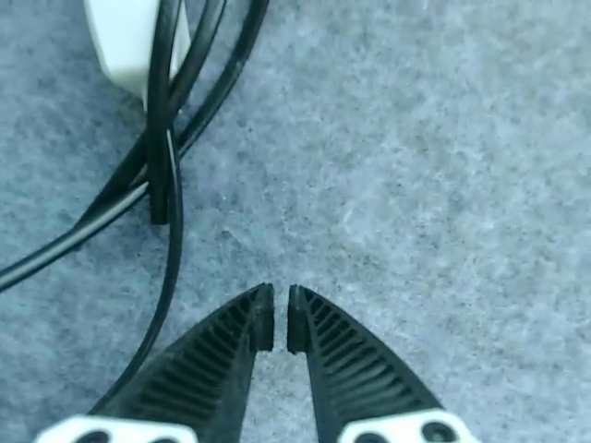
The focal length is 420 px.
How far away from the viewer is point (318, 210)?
0.460ft

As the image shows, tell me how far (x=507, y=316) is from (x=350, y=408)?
0.297ft

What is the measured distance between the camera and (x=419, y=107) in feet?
0.473

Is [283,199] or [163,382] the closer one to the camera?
[163,382]

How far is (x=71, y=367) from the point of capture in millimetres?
130

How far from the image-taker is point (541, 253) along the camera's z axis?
0.148m

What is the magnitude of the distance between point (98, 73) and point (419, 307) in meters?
0.131

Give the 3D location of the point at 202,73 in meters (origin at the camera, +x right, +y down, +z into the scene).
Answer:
(-0.033, -0.049, 0.137)

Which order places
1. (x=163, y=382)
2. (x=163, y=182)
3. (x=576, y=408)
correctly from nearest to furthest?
(x=163, y=382) < (x=163, y=182) < (x=576, y=408)

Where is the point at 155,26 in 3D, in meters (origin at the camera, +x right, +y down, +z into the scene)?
(-0.039, -0.051, 0.109)

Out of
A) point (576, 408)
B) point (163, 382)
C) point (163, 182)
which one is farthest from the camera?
point (576, 408)

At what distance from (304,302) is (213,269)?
0.037 metres

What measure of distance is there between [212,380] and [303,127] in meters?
0.085

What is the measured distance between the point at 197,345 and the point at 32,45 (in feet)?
0.358

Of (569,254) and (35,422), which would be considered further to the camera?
(569,254)

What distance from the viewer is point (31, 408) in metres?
0.128

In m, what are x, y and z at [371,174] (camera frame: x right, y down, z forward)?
(0.023, -0.016, 0.142)

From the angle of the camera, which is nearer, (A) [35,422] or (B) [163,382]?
(B) [163,382]

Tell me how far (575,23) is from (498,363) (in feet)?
0.417

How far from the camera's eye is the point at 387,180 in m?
0.142

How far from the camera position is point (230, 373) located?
0.091 meters

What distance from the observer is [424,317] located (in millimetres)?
144

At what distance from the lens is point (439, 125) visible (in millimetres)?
145
